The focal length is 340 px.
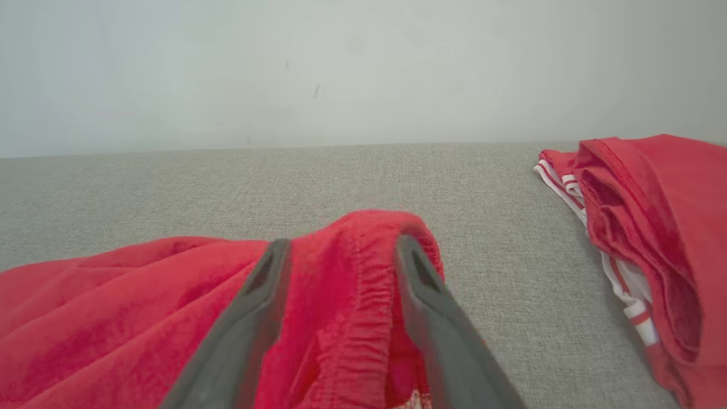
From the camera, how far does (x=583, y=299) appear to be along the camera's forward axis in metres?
0.172

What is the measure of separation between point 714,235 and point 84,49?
0.666 m

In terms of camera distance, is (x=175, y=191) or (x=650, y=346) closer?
(x=650, y=346)

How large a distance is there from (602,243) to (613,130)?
0.348 metres

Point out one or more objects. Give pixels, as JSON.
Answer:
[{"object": "gathered elastic waistband", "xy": [356, 295]}]

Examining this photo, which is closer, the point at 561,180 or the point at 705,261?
the point at 705,261

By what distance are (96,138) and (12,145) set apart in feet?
0.607

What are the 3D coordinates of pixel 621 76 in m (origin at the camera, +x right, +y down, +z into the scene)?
(0.308, -0.153, 0.408)

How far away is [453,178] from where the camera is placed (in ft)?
0.900

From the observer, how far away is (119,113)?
0.508 metres

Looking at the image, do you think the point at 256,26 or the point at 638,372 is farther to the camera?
the point at 256,26

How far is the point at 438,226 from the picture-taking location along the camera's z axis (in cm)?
22.7

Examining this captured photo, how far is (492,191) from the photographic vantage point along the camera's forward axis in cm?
25.4

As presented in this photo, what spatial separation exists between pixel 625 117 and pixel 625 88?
0.126 ft

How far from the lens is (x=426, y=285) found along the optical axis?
3.47 inches

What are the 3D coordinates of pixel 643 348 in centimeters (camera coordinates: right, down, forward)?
(13.3, 6.8, 14.8)

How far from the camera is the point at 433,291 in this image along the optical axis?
8.4 cm

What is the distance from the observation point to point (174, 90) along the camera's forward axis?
480mm
